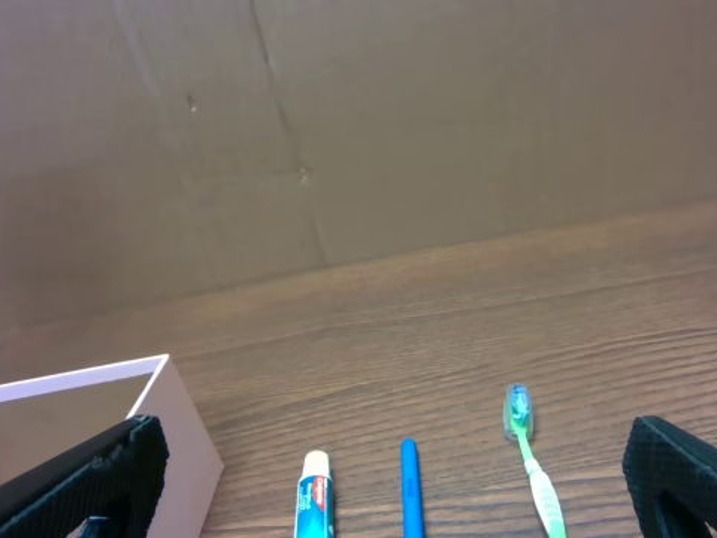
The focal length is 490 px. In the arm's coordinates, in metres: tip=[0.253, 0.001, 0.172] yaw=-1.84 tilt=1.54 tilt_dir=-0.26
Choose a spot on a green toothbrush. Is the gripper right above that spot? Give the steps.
Green toothbrush: at (517, 410)
Spot straight below the gripper: below the image
Error right in the image: about 0.053 m
Error up in the image: about 0.180 m
Image right, in the arm's axes = (cos(yaw), sin(yaw)) = (cos(-1.84), sin(-1.84)) = (-0.266, -0.964)
Image up, in the arm's axes = (-sin(yaw), cos(yaw)) = (0.964, -0.266)
Move = error right * image right + error up * image up = 0.053 * (-0.266, -0.964) + 0.180 * (0.964, -0.266) = (0.159, -0.099) m
Goal = tip + move = (0.253, 0.001) + (0.159, -0.099) = (0.412, -0.098) m
Length of the move = sqrt(0.159^2 + (-0.099)^2) = 0.187 m
Lined up (within 0.02 m)? 0.187 >= 0.02, so no
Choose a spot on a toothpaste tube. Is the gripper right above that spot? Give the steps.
Toothpaste tube: at (314, 487)
Spot straight below the gripper: below the image
Error right in the image: about -0.080 m
Error up in the image: about 0.137 m
Image right, in the arm's axes = (cos(yaw), sin(yaw)) = (cos(-1.84), sin(-1.84)) = (-0.266, -0.964)
Image up, in the arm's axes = (-sin(yaw), cos(yaw)) = (0.964, -0.266)
Move = error right * image right + error up * image up = -0.080 * (-0.266, -0.964) + 0.137 * (0.964, -0.266) = (0.153, 0.041) m
Goal = tip + move = (0.253, 0.001) + (0.153, 0.041) = (0.406, 0.042) m
Length of the move = sqrt(0.153^2 + 0.041^2) = 0.158 m
Lined up (within 0.02 m)? 0.158 >= 0.02, so no
